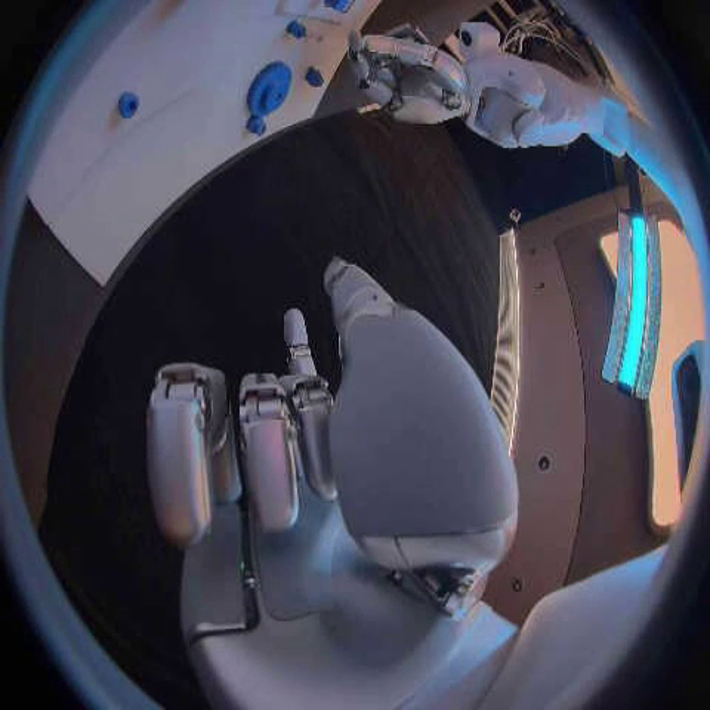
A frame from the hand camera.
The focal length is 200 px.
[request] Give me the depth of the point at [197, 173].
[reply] Depth: 16.0 cm.
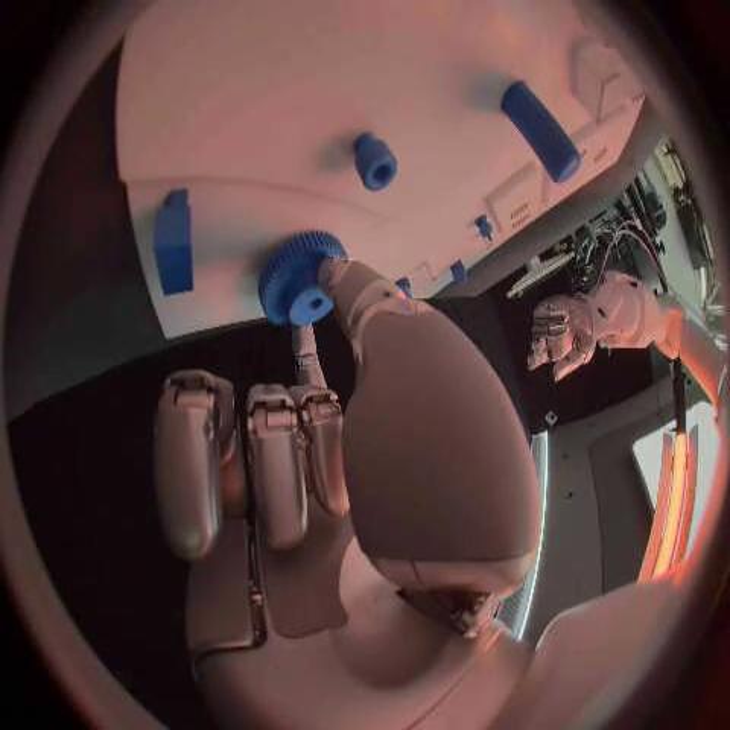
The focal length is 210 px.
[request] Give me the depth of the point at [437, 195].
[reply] Depth: 11.2 cm.
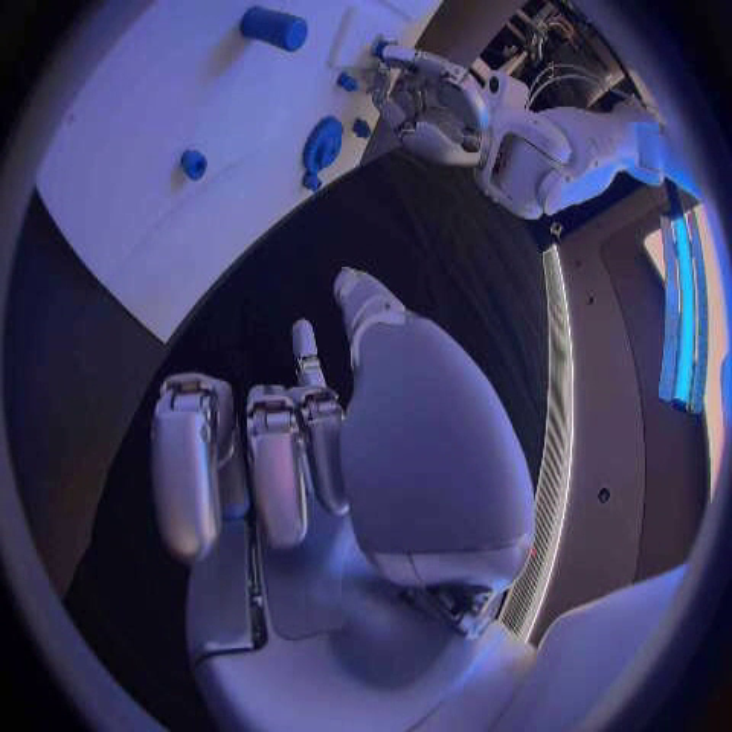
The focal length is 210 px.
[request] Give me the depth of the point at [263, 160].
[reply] Depth: 14.3 cm.
